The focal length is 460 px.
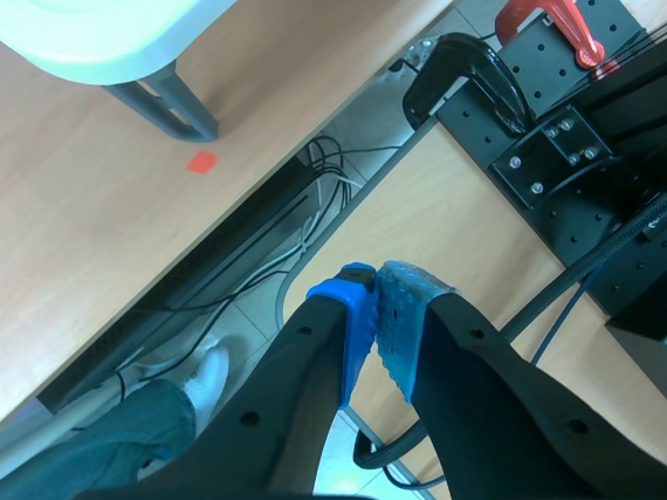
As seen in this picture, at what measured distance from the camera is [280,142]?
17.28 inches

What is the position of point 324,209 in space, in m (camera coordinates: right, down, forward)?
(-0.020, -0.092, 1.047)

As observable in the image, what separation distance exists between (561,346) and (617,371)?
61mm

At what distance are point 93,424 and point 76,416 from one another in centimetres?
4.7

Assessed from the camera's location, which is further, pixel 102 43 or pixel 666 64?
pixel 666 64

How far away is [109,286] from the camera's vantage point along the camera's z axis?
1.456 feet

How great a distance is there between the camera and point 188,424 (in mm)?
1026

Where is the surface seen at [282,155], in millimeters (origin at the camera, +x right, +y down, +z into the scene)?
(-48, -89, 439)

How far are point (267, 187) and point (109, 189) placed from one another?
20.1cm

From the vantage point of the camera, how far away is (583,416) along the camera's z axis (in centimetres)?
6.8

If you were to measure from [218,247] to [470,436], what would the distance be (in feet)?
1.712

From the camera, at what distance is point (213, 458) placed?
0.061 meters

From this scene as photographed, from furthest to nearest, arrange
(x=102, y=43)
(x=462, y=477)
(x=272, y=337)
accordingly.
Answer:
(x=272, y=337) > (x=102, y=43) > (x=462, y=477)

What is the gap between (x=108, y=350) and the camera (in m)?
0.592

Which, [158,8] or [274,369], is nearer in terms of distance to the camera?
[274,369]

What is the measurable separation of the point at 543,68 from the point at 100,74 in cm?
36.6

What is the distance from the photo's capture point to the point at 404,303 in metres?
0.115

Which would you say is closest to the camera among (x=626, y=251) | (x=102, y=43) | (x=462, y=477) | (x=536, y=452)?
(x=536, y=452)

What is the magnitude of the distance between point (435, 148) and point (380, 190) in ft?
0.212

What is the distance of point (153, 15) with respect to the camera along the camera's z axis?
218mm

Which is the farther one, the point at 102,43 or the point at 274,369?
the point at 102,43

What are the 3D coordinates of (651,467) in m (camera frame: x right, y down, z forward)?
(0.042, 0.029, 0.059)

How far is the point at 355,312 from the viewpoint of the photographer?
0.108 metres
